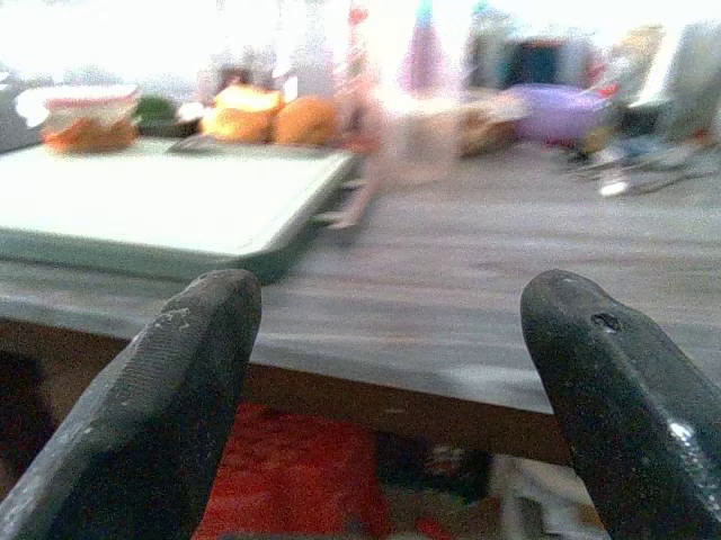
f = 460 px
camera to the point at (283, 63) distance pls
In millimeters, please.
708 millimetres
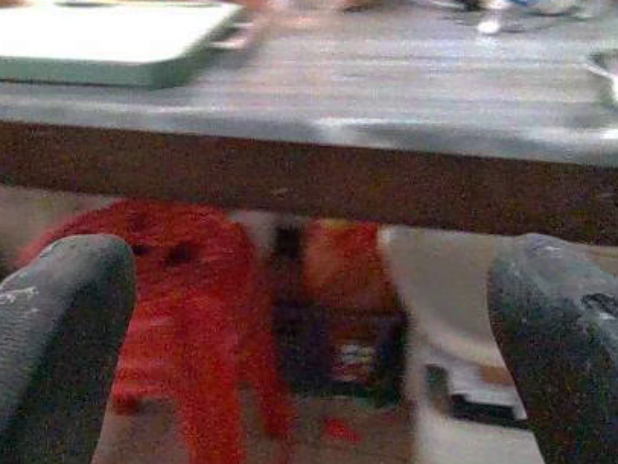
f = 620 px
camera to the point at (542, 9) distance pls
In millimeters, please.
852 millimetres
